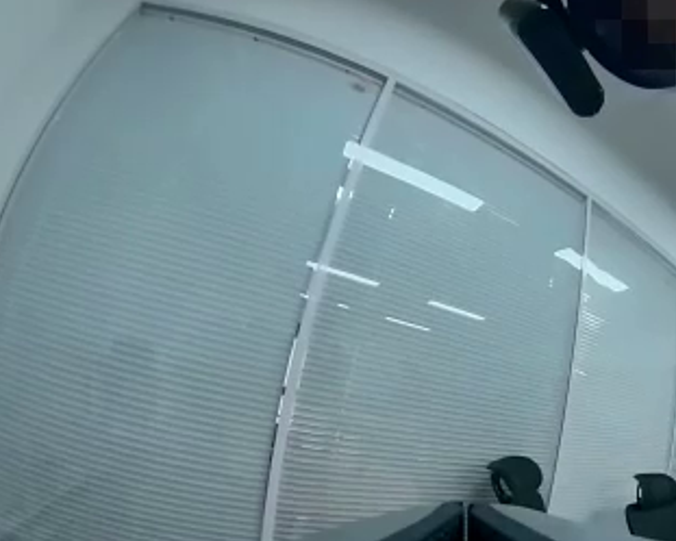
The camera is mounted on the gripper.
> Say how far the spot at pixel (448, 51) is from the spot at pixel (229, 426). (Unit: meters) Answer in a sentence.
The distance separating the spot at pixel (448, 51) and the spot at pixel (229, 426) is roughly 1.79 meters.
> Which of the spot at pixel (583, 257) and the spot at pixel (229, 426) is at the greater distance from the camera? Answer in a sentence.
When the spot at pixel (583, 257) and the spot at pixel (229, 426) are compared by camera distance, the farther is the spot at pixel (583, 257).
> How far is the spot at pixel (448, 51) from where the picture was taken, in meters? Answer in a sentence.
The spot at pixel (448, 51) has a depth from the camera of 1.46 meters.
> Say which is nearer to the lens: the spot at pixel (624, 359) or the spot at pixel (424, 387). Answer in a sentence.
Depth-wise, of the spot at pixel (624, 359) and the spot at pixel (424, 387), the nearer is the spot at pixel (424, 387).
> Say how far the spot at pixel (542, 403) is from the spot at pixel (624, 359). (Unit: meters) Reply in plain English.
Straight-line distance, the spot at pixel (542, 403) to the spot at pixel (624, 359): 0.66 meters.
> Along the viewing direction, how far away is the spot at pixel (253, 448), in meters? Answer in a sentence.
Looking through the camera, the spot at pixel (253, 448) is about 0.92 meters away.
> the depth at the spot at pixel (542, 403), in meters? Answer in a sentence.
Looking through the camera, the spot at pixel (542, 403) is about 1.07 meters away.
